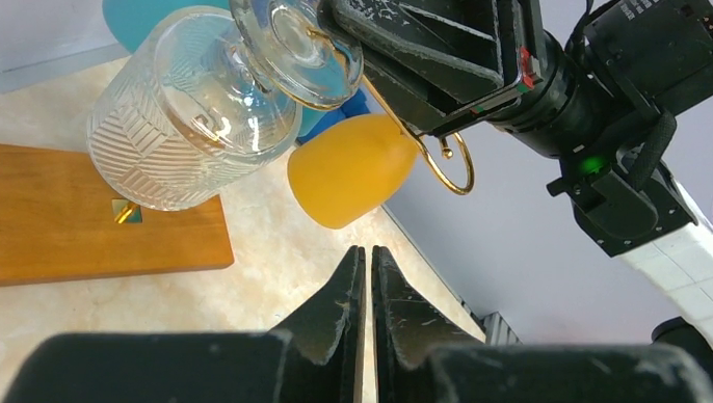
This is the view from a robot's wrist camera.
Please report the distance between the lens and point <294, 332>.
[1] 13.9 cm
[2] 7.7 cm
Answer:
[2]
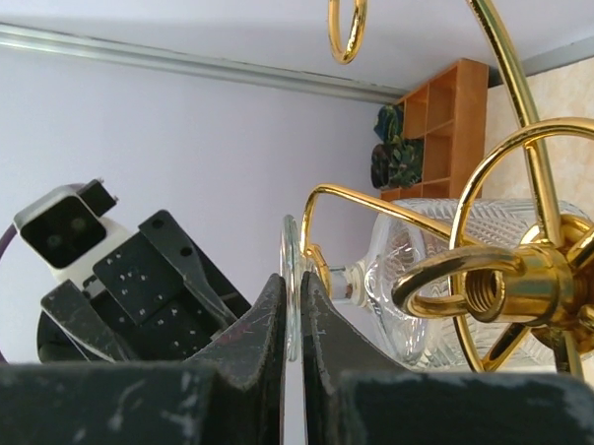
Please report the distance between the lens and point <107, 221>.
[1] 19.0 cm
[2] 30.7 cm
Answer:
[2]
